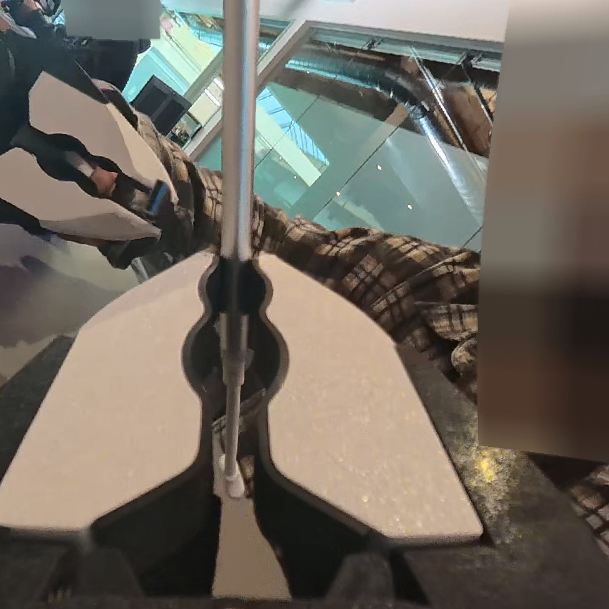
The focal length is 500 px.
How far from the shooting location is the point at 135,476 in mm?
67

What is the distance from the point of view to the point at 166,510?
6.6cm

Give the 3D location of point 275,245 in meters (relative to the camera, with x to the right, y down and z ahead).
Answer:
(-0.035, -0.063, 0.525)

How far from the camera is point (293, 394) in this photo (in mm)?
85

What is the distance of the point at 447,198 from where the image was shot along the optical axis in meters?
3.759

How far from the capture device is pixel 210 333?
9.8cm

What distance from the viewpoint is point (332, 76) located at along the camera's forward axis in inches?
187.77

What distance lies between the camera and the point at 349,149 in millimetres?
4304

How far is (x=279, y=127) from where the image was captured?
4.651 metres

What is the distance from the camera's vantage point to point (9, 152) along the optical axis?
22.6 cm
